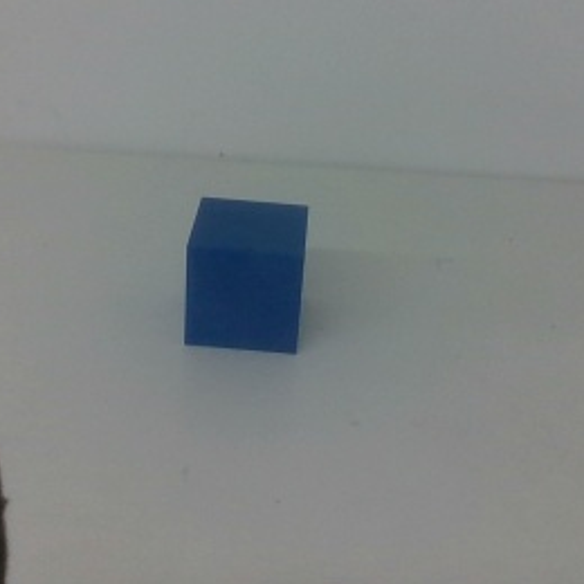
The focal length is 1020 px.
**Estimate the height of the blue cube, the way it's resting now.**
54 millimetres

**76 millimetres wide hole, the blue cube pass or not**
Yes

